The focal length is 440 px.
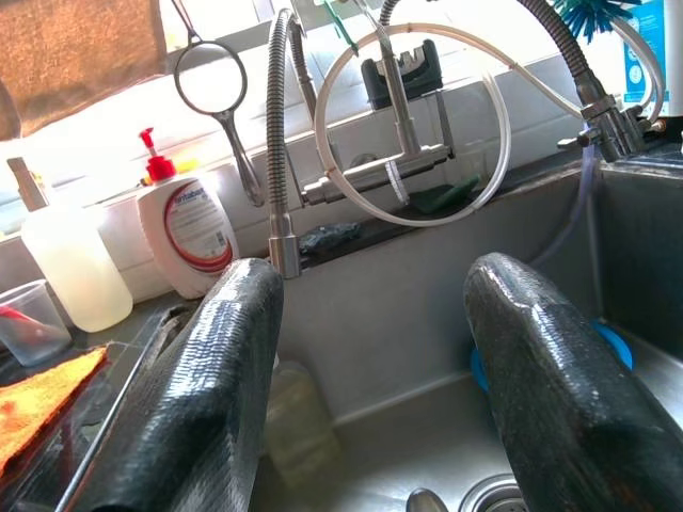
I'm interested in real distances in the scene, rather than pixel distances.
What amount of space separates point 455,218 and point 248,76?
0.963ft

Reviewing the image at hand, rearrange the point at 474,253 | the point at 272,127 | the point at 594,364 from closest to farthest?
the point at 594,364 < the point at 272,127 < the point at 474,253

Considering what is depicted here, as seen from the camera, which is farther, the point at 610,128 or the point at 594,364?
the point at 610,128

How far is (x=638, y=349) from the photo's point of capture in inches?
19.96

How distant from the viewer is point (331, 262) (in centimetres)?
49.1

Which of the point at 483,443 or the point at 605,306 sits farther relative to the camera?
the point at 605,306

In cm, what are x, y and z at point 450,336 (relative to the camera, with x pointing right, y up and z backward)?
(13.5, -10.6, -54.6)

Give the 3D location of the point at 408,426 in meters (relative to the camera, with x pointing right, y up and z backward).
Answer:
(0.076, -0.210, -0.516)

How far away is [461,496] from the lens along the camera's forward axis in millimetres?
415

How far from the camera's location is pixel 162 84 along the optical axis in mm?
510

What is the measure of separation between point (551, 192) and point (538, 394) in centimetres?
50.6

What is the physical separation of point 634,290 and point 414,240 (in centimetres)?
26.8

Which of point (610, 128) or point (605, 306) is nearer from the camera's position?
point (610, 128)

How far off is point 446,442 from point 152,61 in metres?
0.541

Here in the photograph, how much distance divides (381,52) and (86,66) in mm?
321

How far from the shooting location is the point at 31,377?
42.1 centimetres

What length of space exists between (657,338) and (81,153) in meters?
0.741

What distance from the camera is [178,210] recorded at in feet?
1.485

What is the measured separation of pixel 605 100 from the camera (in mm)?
337

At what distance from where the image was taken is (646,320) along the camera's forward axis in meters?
0.497

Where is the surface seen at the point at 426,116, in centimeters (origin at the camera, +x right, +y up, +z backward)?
(9.5, 16.3, -50.2)

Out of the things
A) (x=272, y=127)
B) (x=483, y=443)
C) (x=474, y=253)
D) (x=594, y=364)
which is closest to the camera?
(x=594, y=364)

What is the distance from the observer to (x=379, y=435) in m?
0.516
